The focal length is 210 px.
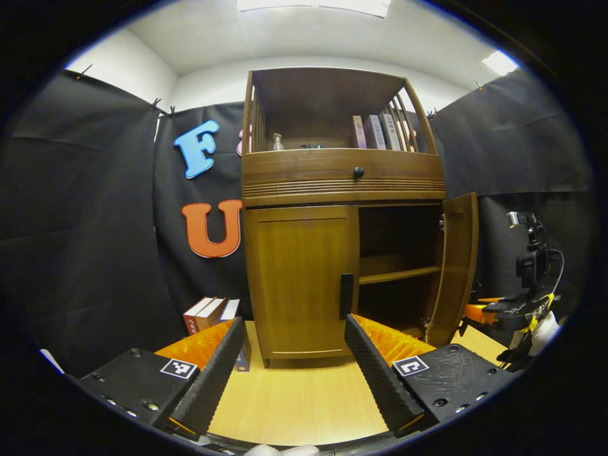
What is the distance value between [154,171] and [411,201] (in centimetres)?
111.5

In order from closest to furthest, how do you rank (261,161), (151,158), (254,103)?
(261,161)
(254,103)
(151,158)

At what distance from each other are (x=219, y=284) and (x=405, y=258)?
0.840m

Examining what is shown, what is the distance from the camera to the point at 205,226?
879 mm

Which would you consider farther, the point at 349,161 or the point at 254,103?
the point at 254,103

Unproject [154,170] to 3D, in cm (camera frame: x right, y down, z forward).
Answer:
(-75.8, -33.6, 78.6)

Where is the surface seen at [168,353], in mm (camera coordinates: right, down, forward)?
(-76, 81, 74)

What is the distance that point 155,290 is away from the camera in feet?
2.393

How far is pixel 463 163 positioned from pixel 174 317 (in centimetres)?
183.7

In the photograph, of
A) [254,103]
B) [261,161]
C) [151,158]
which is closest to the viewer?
[261,161]

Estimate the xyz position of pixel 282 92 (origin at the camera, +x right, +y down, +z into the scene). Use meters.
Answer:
(-0.076, -0.570, 0.591)

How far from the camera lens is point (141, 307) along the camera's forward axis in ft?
2.030

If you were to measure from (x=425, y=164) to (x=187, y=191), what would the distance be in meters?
0.991

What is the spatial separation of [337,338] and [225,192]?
0.821m

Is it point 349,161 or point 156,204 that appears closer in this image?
point 349,161

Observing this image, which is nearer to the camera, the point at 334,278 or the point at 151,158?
the point at 334,278

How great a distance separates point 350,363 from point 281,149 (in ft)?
3.092

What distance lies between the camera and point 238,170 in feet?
2.938

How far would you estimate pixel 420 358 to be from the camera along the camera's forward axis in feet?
0.221

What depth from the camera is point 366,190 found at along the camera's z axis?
456mm

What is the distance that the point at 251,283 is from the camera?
1.537 ft

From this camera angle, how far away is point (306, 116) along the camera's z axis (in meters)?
0.776

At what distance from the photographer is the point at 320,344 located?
495 millimetres
